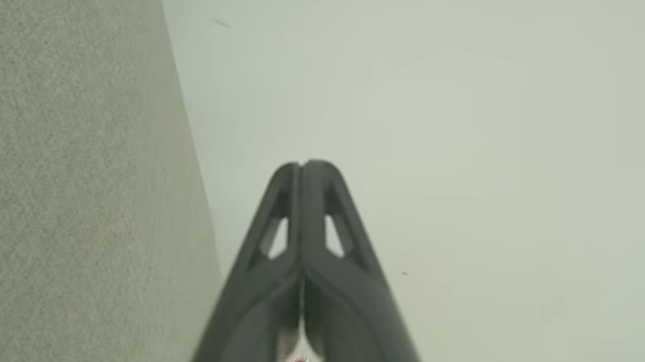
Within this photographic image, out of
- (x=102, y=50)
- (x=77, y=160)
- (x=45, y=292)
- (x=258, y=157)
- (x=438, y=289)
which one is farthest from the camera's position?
(x=438, y=289)

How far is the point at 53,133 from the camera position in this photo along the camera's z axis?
26.3 centimetres

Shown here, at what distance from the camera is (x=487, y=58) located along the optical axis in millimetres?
591

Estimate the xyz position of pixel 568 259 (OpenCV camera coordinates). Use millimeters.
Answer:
(295, 94, 722)

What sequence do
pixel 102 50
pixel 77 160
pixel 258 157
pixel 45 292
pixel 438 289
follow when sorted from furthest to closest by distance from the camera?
pixel 438 289, pixel 258 157, pixel 102 50, pixel 77 160, pixel 45 292

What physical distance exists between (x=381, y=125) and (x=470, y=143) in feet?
0.33

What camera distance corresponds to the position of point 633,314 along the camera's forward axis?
762mm

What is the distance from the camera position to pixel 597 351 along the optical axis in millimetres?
801

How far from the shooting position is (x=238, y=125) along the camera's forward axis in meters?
0.65

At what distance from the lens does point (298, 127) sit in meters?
0.65

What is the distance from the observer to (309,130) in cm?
64.5

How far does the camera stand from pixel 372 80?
61.2cm

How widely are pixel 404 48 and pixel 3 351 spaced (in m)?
0.47

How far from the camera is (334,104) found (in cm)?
63.0

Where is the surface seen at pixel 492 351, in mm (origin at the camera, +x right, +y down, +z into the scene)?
(230, 231, 814)

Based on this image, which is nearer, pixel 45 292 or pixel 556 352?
pixel 45 292

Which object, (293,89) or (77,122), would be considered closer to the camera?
(77,122)

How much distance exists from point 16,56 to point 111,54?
0.401 ft

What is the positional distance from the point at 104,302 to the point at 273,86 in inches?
13.61

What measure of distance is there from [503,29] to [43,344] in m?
0.49

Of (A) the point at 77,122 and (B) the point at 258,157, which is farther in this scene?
(B) the point at 258,157

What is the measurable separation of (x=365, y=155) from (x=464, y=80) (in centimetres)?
13.4

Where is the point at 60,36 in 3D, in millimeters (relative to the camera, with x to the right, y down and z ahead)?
(-126, -70, 273)
